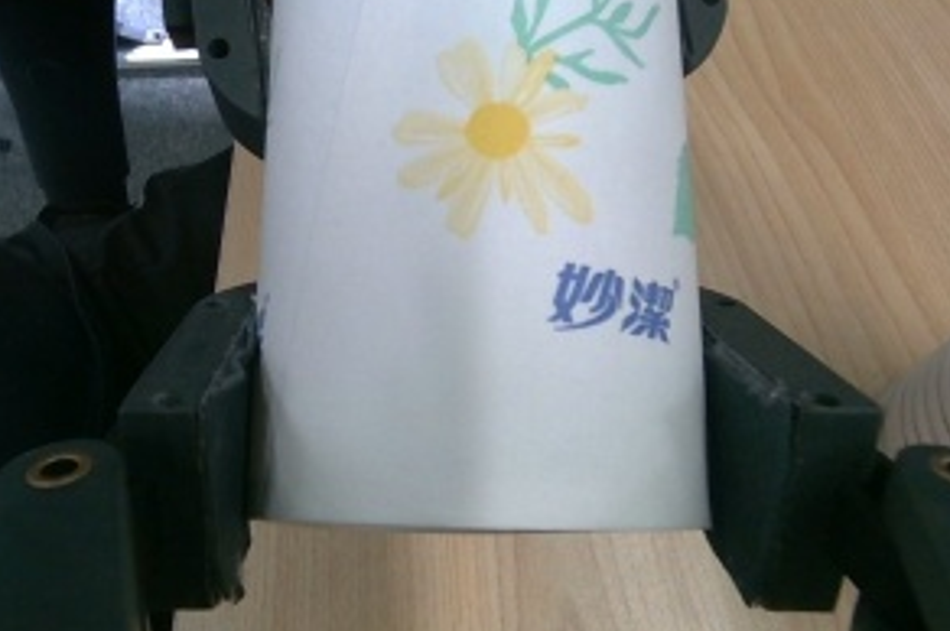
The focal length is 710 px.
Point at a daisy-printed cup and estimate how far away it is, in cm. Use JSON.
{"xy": [479, 287], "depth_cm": 7.2}
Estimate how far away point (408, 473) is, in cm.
7.0
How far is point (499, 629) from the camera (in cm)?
17.7
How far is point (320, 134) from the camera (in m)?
0.079
